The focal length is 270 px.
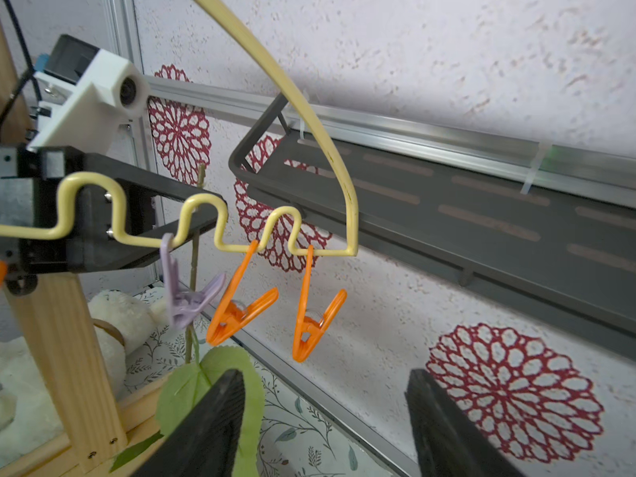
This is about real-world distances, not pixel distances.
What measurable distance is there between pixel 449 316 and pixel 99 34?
2.399 feet

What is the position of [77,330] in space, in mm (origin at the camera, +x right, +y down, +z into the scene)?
(-248, 89, 284)

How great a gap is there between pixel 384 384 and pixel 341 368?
0.08 m

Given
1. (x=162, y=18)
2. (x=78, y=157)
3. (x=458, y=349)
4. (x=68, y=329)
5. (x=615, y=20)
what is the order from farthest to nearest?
(x=162, y=18), (x=458, y=349), (x=68, y=329), (x=615, y=20), (x=78, y=157)

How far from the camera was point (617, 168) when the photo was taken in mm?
180

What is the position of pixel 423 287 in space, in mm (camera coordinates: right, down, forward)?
(133, 56, 331)

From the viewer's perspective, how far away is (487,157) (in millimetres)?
222

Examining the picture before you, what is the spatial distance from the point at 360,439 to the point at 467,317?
26.3 centimetres

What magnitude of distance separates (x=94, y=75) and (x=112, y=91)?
0.047 ft

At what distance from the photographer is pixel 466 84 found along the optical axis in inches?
9.48

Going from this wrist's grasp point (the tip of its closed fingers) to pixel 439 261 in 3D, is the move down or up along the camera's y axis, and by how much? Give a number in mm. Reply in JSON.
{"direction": "up", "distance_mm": 33}

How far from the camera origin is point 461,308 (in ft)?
1.02

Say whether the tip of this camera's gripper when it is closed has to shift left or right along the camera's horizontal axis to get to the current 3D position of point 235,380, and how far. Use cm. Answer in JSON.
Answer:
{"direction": "left", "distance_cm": 3.0}

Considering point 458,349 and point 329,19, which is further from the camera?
point 458,349

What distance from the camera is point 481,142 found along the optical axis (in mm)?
221

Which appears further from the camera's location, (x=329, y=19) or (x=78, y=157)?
(x=329, y=19)

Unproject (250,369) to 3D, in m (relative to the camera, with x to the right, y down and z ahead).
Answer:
(-0.051, 0.093, 0.206)

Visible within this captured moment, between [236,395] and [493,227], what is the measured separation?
21.1cm

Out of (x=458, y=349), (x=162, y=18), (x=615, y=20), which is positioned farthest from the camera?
(x=162, y=18)

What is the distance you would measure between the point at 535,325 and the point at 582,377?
0.197ft

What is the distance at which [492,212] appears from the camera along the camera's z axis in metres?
0.21

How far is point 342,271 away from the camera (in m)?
0.40

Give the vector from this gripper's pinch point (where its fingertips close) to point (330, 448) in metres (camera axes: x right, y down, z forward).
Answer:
(0.017, 0.242, 0.305)

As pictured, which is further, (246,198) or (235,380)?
(246,198)

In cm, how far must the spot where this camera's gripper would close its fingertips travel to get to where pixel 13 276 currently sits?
20.0

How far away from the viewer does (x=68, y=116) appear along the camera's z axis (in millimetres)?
176

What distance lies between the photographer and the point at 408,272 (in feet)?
1.11
